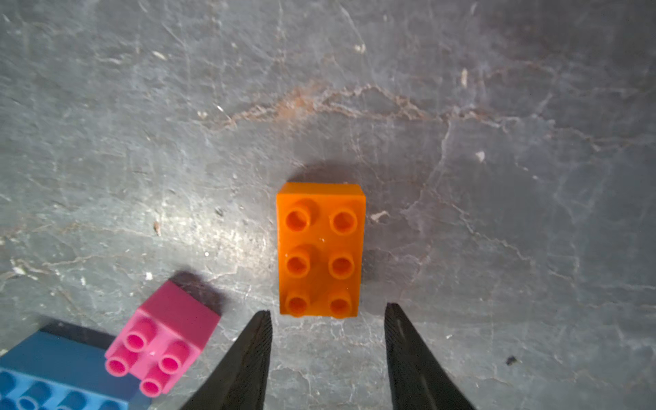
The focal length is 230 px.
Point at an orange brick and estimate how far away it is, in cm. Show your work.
Position in the image: (320, 249)
Endpoints: (277, 249), (362, 252)
Apparent size = √((362 - 277)² + (252 - 249)²) = 85 px
Actual size ≈ 3.1 cm
Depth = focal length · actual size / apparent size = 230 · 3.1 / 85 = 8.4 cm
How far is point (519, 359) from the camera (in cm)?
12.1
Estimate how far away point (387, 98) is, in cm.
9.0
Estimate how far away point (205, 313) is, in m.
0.113
